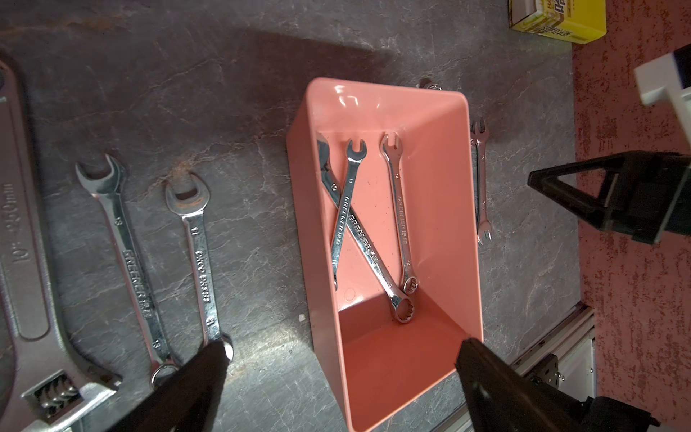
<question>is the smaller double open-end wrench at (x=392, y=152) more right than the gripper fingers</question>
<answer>Yes</answer>
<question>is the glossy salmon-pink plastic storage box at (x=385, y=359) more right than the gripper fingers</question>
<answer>Yes</answer>
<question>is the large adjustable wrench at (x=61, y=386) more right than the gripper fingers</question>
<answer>No</answer>
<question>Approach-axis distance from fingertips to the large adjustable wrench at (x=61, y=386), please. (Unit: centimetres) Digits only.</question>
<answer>2.8</answer>
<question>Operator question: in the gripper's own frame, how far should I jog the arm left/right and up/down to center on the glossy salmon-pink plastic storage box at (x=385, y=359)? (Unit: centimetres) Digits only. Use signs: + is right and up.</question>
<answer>4.3, -14.6</answer>
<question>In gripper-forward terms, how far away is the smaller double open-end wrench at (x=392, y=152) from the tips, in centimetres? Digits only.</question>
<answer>21.5</answer>
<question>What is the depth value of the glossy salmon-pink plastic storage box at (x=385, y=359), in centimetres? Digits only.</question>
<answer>24.6</answer>
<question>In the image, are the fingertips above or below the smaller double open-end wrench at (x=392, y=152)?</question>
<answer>Below</answer>
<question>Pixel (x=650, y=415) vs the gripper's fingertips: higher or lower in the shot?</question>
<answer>Lower</answer>
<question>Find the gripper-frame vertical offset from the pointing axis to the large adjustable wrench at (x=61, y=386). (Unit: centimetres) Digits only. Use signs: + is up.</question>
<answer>-7.1</answer>
